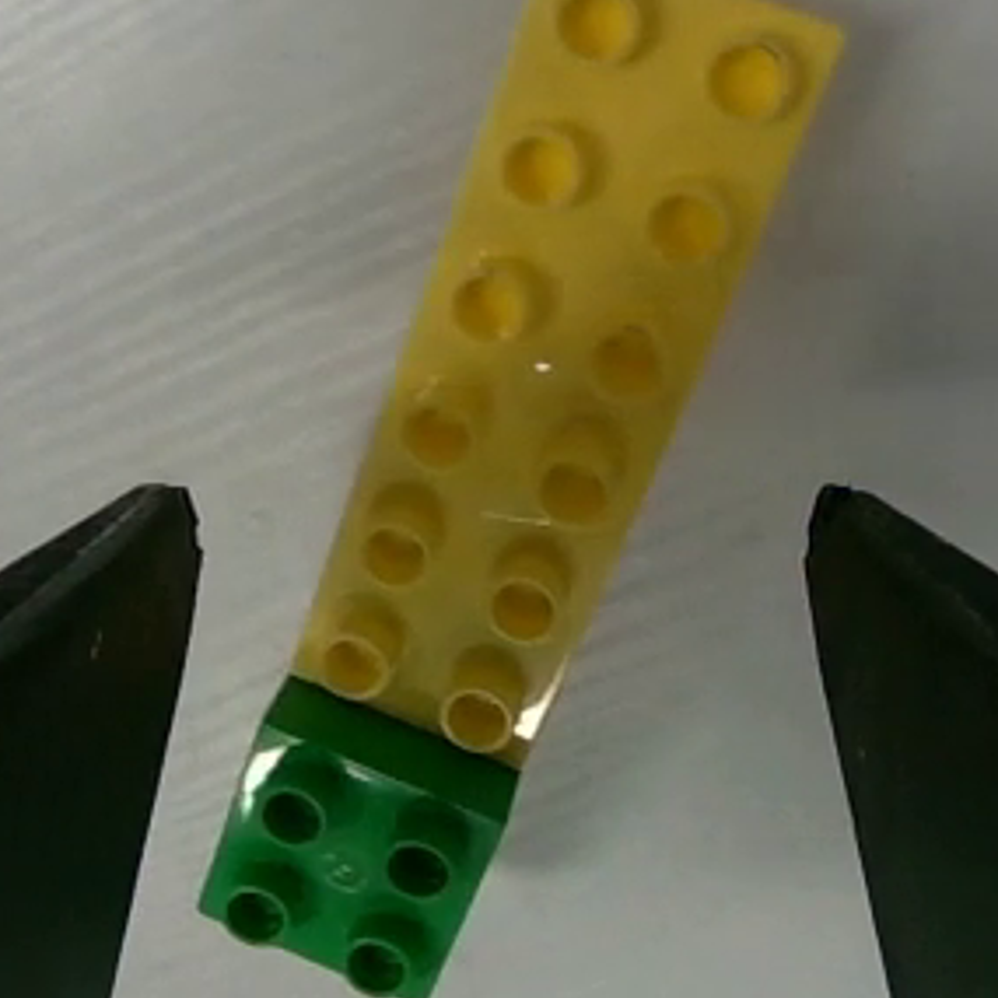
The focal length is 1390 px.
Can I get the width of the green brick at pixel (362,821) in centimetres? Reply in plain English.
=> The green brick at pixel (362,821) is roughly 3.1 centimeters across.
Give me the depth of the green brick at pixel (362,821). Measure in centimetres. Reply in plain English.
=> The camera is separated from the green brick at pixel (362,821) by 16.4 centimeters.
